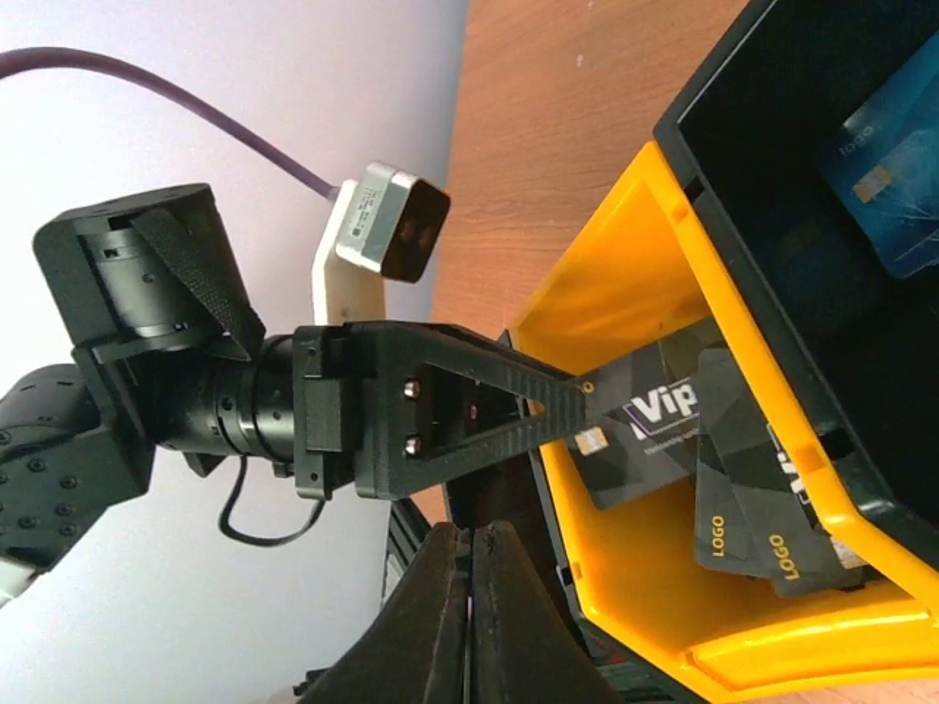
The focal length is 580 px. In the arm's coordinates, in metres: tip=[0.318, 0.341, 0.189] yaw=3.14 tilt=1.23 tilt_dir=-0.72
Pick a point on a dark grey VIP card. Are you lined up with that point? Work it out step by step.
Dark grey VIP card: at (800, 558)
Where the gripper would land if it went straight down: (851, 516)
Offset right in the picture ≈ -0.050 m
Offset up in the picture ≈ -0.020 m
Picture right, in the arm's axes = (cos(yaw), sin(yaw)) = (cos(3.14), sin(3.14)) = (-1.000, 0.002)
Picture up, in the arm's axes = (-sin(yaw), cos(yaw)) = (-0.002, -1.000)
Move = offset right · picture right + offset up · picture up = -0.050 · (-1.000, 0.002) + (-0.020) · (-0.002, -1.000) = (0.050, 0.020) m
Target = tip + move = (0.318, 0.341) + (0.050, 0.020) = (0.368, 0.361) m
Length of the move = √(0.050² + 0.020²) = 0.054 m
Lined up (within 0.02 m)? 0.054 ≥ 0.02, so no
